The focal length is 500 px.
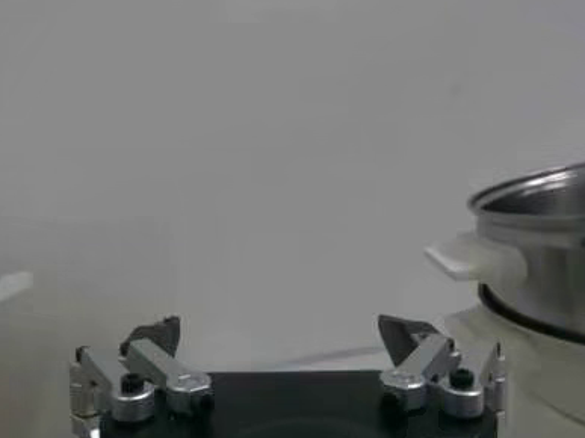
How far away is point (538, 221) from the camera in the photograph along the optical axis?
29.3 centimetres

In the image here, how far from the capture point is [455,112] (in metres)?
0.655

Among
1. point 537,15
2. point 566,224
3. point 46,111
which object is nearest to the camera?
point 566,224

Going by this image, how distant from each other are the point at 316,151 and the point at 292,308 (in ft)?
0.728

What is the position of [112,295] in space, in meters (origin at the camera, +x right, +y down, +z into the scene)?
(-0.266, 0.112, 0.716)

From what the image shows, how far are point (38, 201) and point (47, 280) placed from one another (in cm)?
11.8

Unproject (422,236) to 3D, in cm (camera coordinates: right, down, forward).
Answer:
(17.3, 2.3, 68.3)

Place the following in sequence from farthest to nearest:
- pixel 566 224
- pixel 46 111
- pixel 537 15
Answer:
1. pixel 46 111
2. pixel 537 15
3. pixel 566 224

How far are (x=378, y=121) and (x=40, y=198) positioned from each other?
495 millimetres

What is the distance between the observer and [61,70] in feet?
2.211

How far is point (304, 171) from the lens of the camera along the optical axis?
67.7 centimetres

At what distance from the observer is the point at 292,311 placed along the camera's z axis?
0.707m

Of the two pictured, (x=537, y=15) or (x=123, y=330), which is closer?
(x=537, y=15)

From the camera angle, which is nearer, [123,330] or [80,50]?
[80,50]

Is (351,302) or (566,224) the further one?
(351,302)

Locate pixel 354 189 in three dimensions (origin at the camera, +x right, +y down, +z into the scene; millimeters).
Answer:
(82, -40, 677)

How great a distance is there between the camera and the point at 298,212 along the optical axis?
68.6cm

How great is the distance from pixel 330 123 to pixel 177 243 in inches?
10.69

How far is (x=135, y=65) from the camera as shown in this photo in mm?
667

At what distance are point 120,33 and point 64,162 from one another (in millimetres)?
199

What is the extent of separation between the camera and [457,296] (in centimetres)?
69.5

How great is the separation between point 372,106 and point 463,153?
0.435ft

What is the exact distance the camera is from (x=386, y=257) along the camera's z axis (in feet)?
2.260
